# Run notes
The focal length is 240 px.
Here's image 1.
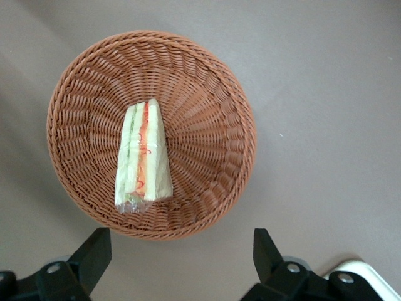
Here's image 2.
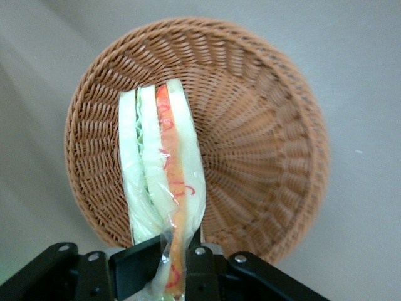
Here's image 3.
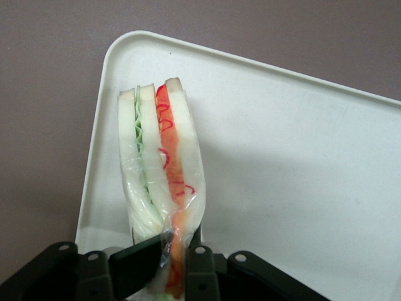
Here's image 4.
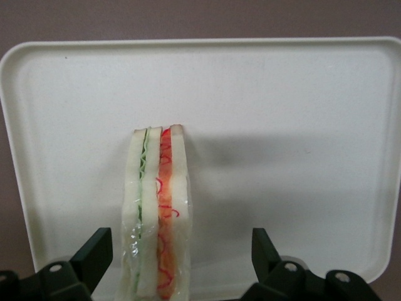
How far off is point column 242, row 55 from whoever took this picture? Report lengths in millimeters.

225 mm.

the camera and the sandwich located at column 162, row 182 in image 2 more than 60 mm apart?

Yes.

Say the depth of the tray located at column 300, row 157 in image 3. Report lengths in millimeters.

246 mm.

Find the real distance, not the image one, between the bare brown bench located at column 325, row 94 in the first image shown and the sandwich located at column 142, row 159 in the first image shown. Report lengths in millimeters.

279 mm.

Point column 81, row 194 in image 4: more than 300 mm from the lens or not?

No.

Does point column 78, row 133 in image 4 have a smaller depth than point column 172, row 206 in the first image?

Yes.

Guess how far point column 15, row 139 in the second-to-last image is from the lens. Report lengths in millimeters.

233 mm.

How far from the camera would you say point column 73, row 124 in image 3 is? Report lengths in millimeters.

232 mm.

